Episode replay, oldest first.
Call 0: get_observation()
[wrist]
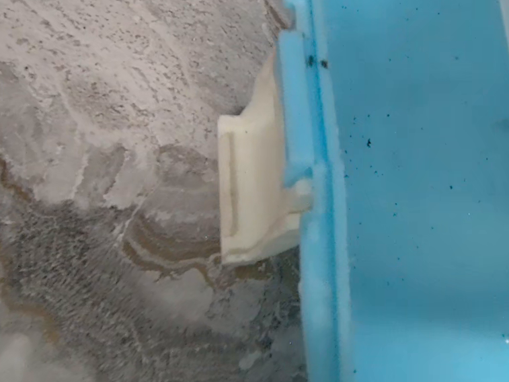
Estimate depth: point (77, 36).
19.2cm
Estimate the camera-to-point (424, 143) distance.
16.9cm
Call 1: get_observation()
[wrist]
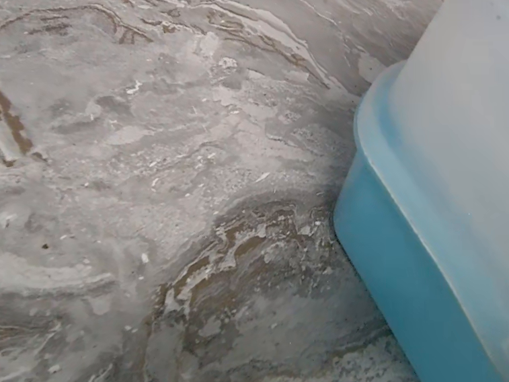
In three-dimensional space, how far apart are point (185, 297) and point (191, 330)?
1.3cm
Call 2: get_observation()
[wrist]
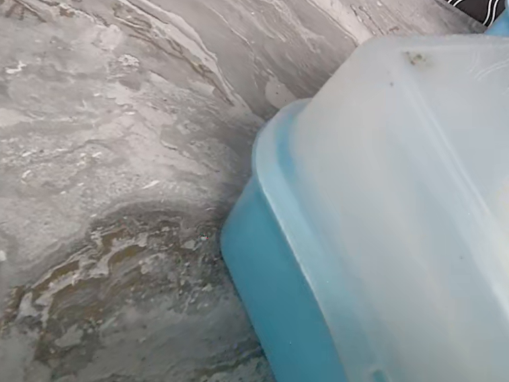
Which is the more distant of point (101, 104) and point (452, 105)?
Point (101, 104)
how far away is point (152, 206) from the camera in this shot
22.1cm
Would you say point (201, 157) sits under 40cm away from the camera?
Yes
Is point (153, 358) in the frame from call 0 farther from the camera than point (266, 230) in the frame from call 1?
No
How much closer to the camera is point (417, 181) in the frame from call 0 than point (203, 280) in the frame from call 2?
4.5cm
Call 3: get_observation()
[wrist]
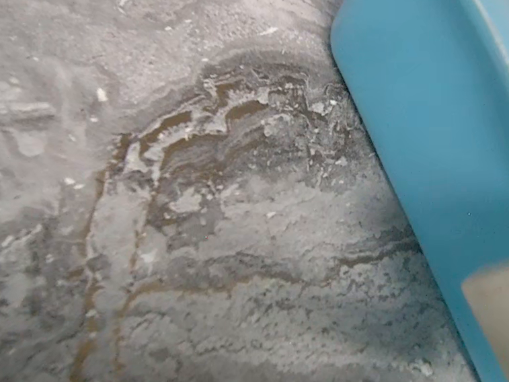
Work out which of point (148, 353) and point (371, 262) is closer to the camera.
Point (148, 353)
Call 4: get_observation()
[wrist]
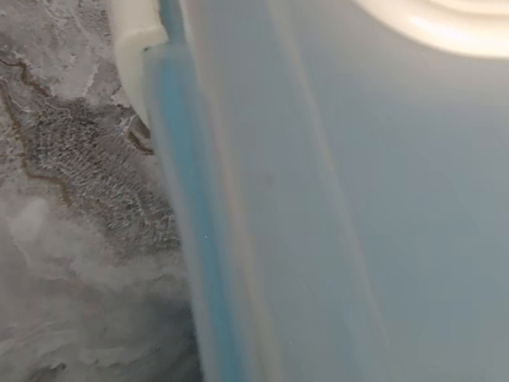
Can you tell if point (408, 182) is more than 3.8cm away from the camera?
Yes
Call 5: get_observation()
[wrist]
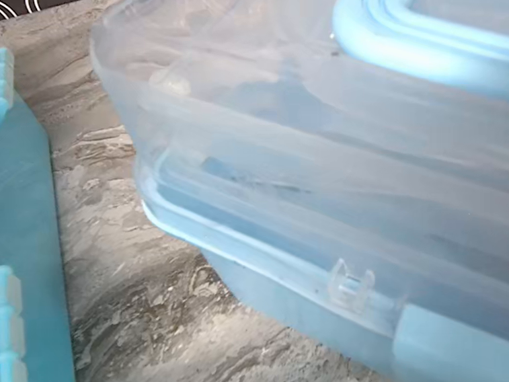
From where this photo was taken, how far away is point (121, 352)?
21.7cm
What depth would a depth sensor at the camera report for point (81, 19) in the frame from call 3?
15.0cm
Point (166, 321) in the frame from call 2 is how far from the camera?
19.9cm
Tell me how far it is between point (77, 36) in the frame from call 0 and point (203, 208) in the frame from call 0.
8.0cm
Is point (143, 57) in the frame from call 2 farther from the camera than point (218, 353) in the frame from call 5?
Yes
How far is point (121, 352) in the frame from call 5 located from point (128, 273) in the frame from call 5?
3.9cm
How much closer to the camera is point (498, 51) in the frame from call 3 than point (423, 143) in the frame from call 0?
8.3cm
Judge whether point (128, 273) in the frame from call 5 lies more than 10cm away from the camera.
Yes
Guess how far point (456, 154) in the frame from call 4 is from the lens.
8.0cm
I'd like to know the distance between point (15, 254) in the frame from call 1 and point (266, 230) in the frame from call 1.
9.4cm
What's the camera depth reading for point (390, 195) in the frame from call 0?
16.7cm
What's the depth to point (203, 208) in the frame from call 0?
17.2cm
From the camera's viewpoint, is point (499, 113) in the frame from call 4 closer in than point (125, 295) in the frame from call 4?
Yes
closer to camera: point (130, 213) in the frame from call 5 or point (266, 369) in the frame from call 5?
Point (266, 369) in the frame from call 5
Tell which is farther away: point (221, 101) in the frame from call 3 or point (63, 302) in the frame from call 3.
Point (221, 101) in the frame from call 3
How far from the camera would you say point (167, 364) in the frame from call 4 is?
16.6cm
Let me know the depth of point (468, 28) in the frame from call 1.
11.2cm
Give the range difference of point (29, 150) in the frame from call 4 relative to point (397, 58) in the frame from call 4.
10.2cm
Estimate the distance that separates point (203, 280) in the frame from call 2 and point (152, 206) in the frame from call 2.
3.9cm
